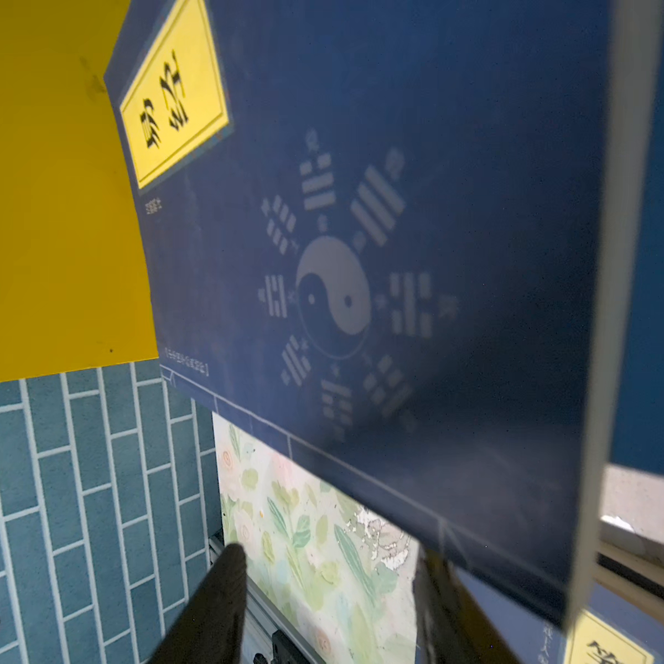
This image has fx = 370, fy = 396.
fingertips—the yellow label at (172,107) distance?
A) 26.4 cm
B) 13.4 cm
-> B
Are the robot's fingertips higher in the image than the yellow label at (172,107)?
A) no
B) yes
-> A
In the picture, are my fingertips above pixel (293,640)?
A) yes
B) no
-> A
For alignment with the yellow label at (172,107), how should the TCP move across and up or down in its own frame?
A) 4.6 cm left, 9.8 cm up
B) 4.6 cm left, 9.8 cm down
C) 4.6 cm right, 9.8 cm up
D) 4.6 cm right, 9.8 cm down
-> A
